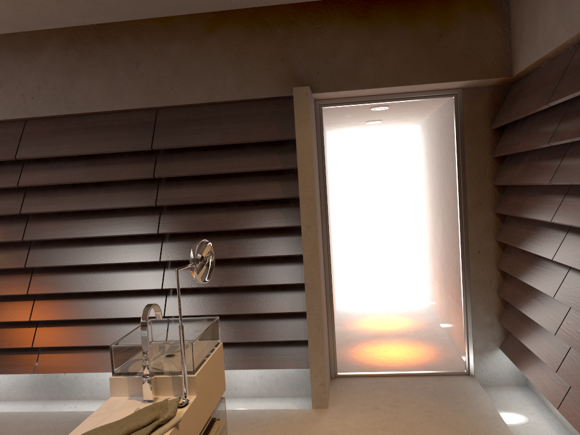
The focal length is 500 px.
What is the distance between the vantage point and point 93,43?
3436mm

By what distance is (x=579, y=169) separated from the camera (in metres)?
2.21

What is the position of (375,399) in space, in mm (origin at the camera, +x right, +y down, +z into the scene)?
(555, 1174, 3248)

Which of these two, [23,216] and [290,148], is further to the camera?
[23,216]

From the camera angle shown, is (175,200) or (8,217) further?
(8,217)

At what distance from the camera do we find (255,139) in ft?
10.7

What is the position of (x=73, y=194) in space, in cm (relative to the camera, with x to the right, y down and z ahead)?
(-151, -16, 350)

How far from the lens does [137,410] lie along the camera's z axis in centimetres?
179

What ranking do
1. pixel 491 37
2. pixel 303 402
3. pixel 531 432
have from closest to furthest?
pixel 531 432
pixel 491 37
pixel 303 402

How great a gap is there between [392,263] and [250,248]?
1022 mm

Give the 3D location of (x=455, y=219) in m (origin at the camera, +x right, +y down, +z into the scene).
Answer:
(1.16, 0.01, 3.50)

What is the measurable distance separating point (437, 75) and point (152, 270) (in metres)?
2.29

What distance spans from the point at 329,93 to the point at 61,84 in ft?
6.08

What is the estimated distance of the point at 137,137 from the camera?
3408mm

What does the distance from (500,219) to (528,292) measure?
618 millimetres

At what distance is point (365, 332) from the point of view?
3625 mm

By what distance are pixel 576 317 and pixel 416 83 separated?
5.45 feet

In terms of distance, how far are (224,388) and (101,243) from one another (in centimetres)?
166

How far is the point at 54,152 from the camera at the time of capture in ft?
11.3

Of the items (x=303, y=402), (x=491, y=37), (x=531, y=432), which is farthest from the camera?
(x=303, y=402)

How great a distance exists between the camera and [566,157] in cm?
241

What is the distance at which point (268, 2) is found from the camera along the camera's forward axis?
2987mm

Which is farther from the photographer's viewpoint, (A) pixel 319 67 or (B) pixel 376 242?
(B) pixel 376 242
